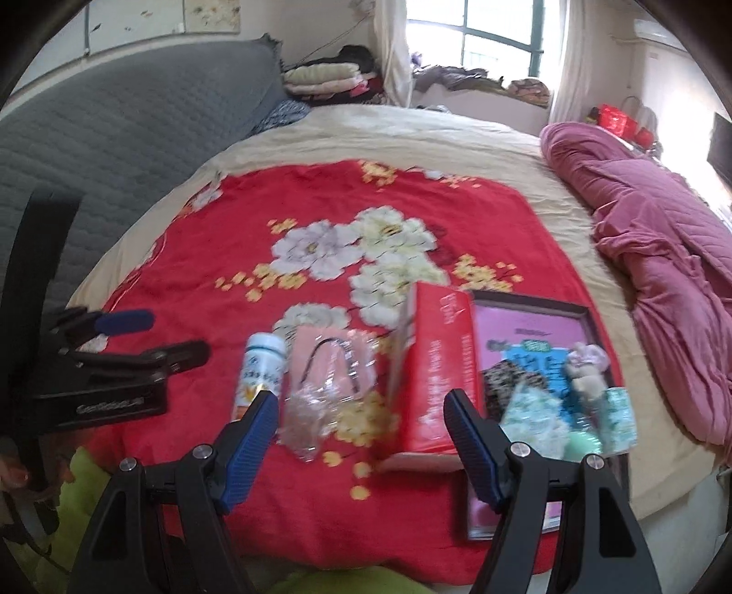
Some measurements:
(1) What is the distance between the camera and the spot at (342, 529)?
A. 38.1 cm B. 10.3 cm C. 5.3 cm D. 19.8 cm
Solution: D
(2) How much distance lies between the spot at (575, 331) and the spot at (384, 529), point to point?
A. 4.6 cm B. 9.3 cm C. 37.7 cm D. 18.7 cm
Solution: C
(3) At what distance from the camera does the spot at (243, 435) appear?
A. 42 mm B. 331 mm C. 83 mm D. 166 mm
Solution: C
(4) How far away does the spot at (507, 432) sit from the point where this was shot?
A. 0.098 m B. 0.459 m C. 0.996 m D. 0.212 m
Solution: D
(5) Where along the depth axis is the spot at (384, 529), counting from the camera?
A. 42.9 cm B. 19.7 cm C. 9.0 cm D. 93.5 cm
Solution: B
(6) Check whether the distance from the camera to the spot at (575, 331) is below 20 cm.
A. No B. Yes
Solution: A
